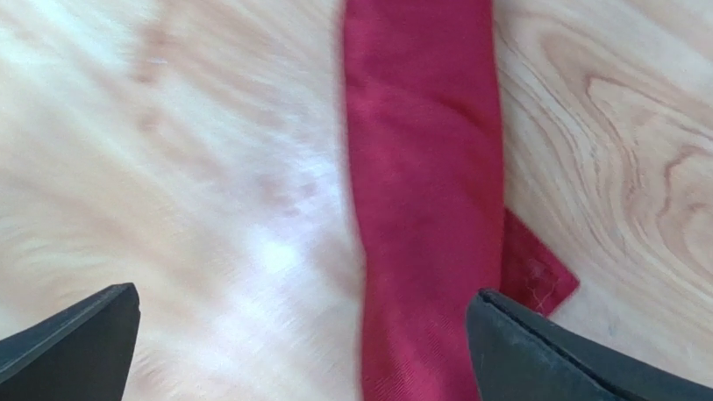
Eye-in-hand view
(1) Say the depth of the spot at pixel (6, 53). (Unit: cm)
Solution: approximately 26.3 cm
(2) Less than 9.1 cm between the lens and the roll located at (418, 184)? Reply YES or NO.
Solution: NO
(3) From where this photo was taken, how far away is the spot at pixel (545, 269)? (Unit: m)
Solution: approximately 0.218 m
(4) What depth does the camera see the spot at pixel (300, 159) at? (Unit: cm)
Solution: approximately 23.6 cm
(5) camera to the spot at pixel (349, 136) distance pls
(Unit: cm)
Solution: approximately 22.4 cm
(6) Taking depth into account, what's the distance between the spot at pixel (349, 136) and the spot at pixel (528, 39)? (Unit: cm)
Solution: approximately 7.5 cm
